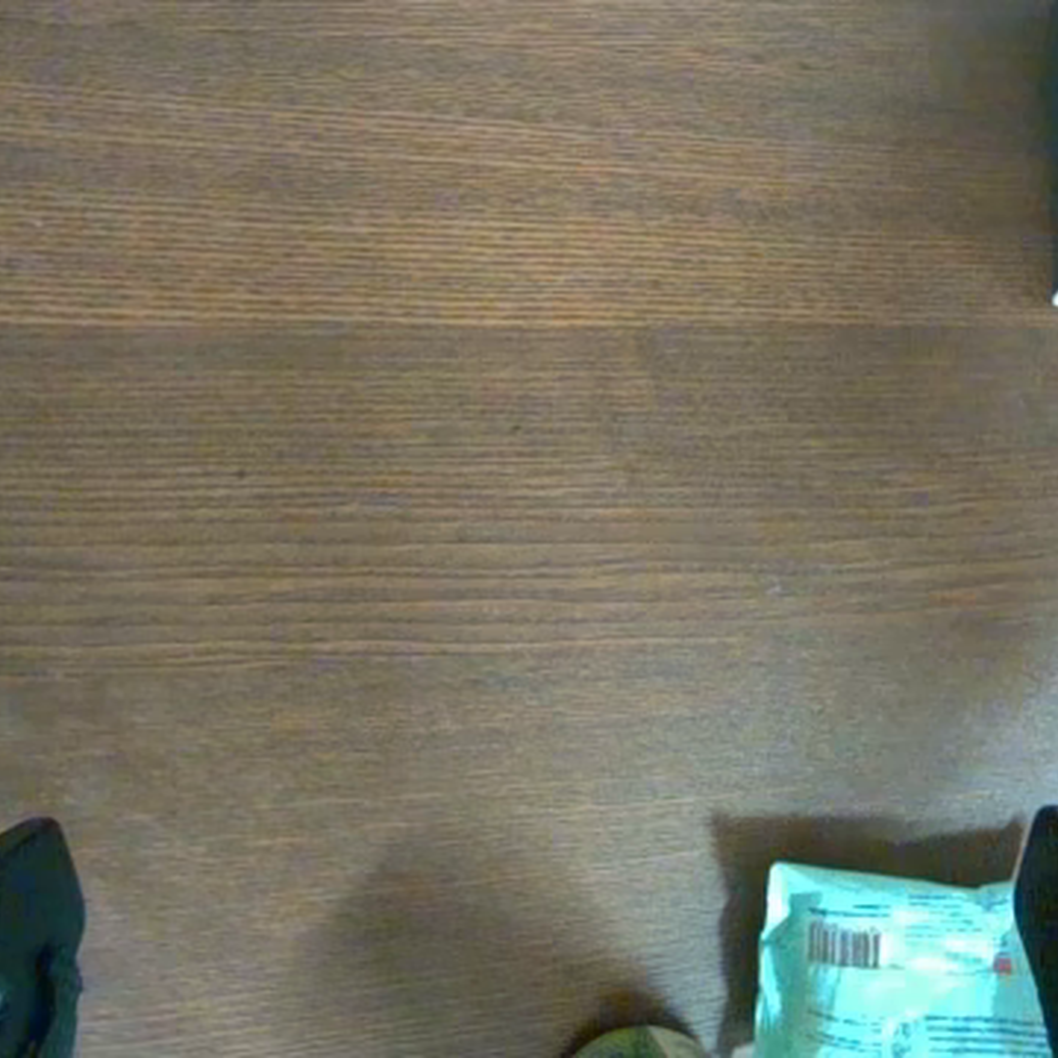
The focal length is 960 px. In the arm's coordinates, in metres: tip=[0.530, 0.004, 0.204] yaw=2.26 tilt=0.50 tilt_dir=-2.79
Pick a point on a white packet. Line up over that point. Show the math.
White packet: at (894, 968)
Spot straight below the gripper: (432, 642)
Error right in the image ≈ 0.148 m
Error up in the image ≈ -0.104 m
Image right, in the arm's axes = (cos(yaw), sin(yaw)) = (cos(2.26), sin(2.26)) = (-0.636, 0.772)
Image up, in the arm's axes = (-sin(yaw), cos(yaw)) = (-0.772, -0.636)
Move = error right × image right + error up × image up = 0.148 × (-0.636, 0.772) + (-0.104) × (-0.772, -0.636) = (-0.014, 0.180) m
New position = tip + move = (0.530, 0.004) + (-0.014, 0.180) = (0.516, 0.184) m
Distance to move = √((-0.014)² + 0.180²) = 0.181 m
Lined up already (within 0.02 m)? 0.181 ≥ 0.02, so no
